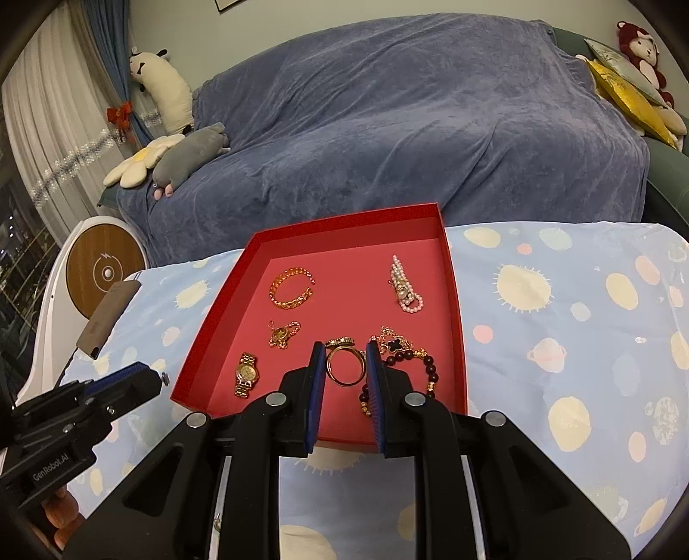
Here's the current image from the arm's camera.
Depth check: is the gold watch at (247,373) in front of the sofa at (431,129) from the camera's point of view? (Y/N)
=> Y
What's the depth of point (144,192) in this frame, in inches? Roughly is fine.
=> Looks like 37 inches.
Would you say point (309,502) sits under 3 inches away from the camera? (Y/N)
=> N
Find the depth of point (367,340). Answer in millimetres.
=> The camera is 239 millimetres from point (367,340).
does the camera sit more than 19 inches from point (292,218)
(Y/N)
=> Y
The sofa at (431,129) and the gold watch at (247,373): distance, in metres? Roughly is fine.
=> It's about 0.73 metres.
